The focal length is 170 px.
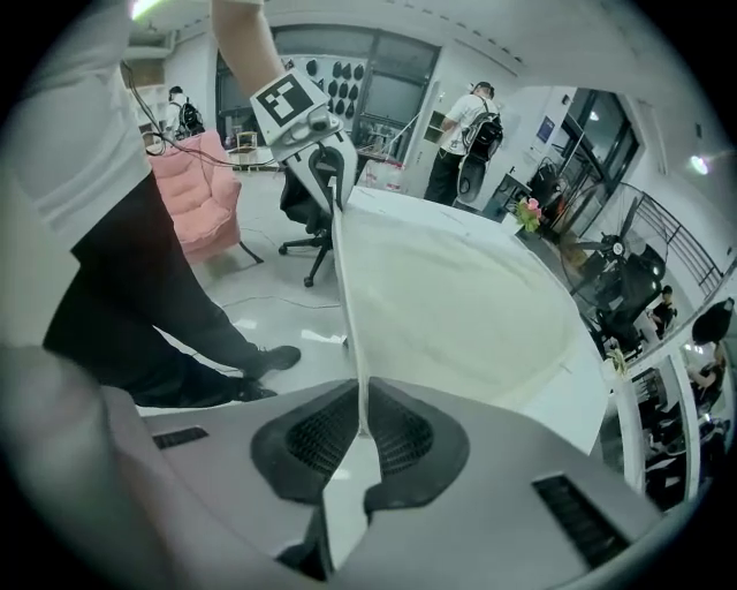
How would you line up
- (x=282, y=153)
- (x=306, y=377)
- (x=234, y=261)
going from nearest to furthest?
(x=282, y=153)
(x=306, y=377)
(x=234, y=261)

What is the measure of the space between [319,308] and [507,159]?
3358mm

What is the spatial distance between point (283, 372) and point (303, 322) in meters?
0.30

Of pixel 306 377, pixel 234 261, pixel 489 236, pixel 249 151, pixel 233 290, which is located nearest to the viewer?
pixel 489 236

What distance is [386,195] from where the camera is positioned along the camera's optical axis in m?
0.42

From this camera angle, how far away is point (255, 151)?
2.11 metres

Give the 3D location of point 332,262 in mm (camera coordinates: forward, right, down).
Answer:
(1294, -263, -231)

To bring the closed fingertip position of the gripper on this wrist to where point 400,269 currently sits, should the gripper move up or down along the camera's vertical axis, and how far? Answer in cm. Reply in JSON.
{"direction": "up", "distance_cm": 8.3}

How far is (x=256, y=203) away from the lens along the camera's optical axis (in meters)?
1.63

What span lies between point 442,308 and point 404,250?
0.336 ft

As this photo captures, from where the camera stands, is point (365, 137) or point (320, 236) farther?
point (365, 137)

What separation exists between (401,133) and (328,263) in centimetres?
262.9

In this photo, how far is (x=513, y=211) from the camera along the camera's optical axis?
483mm

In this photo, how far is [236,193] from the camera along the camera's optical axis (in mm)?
721

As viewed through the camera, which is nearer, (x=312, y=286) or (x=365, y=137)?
(x=312, y=286)

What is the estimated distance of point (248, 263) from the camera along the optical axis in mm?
1107

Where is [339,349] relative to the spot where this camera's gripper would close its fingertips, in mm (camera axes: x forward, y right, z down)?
(806, -144, 257)

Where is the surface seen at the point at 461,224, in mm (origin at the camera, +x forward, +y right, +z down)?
(429, 260, -189)

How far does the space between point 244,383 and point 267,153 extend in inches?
130.46

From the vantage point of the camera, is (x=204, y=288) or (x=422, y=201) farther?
(x=204, y=288)

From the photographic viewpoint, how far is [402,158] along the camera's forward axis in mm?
2474

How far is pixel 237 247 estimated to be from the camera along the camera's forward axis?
118.3 cm

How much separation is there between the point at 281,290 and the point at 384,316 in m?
1.03

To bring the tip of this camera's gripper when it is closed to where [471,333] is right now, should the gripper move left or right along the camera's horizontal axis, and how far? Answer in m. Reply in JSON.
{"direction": "right", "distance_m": 0.125}

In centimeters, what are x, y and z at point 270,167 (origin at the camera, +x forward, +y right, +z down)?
(233.7, -162.8, -210.3)

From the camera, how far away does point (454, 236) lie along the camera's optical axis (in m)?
0.33

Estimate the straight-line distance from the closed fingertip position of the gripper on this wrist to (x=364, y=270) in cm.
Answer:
12.4
